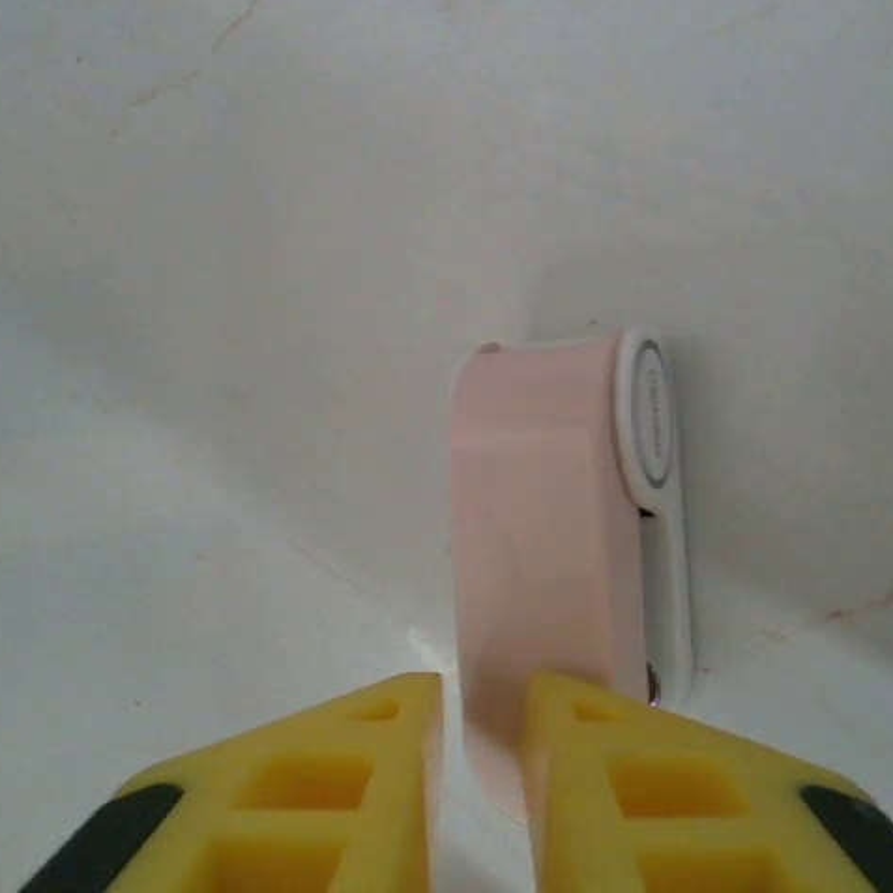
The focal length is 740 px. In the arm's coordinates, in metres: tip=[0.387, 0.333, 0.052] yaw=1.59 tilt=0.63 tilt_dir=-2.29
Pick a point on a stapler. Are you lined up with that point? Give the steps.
Stapler: at (538, 538)
Where the gripper would land if lowered straight down: (490, 704)
Offset right in the image ≈ 0.005 m
Offset up in the image ≈ 0.022 m
Image right, in the arm's axes = (cos(yaw), sin(yaw)) = (cos(1.59), sin(1.59)) = (-0.019, 1.000)
Image up, in the arm's axes = (-sin(yaw), cos(yaw)) = (-1.000, -0.019)
Move = offset right · image right + offset up · image up = 0.005 · (-0.019, 1.000) + 0.022 · (-1.000, -0.019) = (-0.022, 0.005) m
New position = tip + move = (0.387, 0.333) + (-0.022, 0.005) = (0.365, 0.338) m
Distance to move = √((-0.022)² + 0.005²) = 0.023 m
Lined up (within 0.02 m)? 0.023 ≥ 0.02, so no
